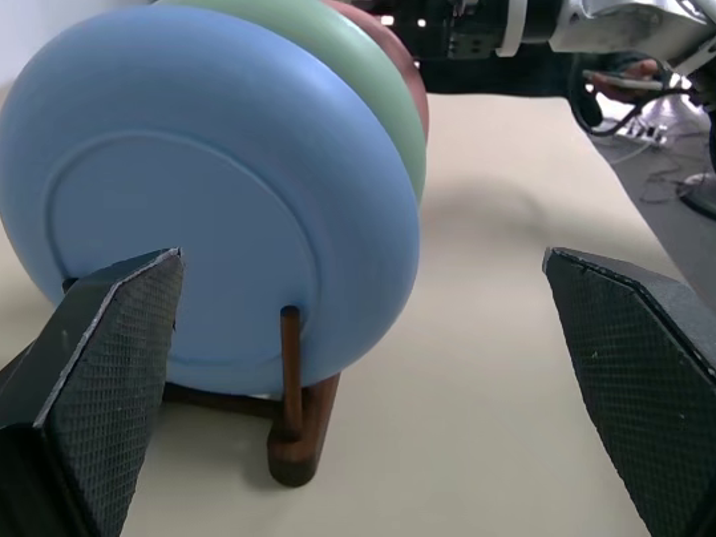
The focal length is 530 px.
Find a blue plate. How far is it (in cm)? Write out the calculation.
Location: (211, 192)
Edge pixels: (23, 72), (393, 319)
Apparent size = √((393 − 23)² + (319 − 72)²) = 445 px
Physical size ≈ 17.2 cm
Depth = focal length × physical size ÷ apparent size = 530 × 17.2 ÷ 445 = 20.5 cm
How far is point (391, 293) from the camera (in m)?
0.207
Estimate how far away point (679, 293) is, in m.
0.072
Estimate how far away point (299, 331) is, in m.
0.215
